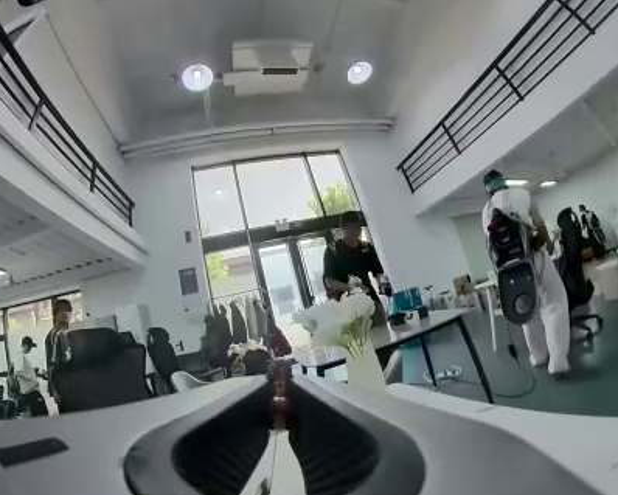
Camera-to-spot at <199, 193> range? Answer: 4.52 metres
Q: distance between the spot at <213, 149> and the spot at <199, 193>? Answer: 0.99 metres
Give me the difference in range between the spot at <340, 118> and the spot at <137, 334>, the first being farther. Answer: 2.22 metres
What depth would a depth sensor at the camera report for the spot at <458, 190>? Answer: 4.15 metres
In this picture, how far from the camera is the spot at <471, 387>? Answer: 1.64 metres
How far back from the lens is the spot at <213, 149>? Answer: 4.58 metres
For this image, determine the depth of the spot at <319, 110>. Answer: 5.25 metres
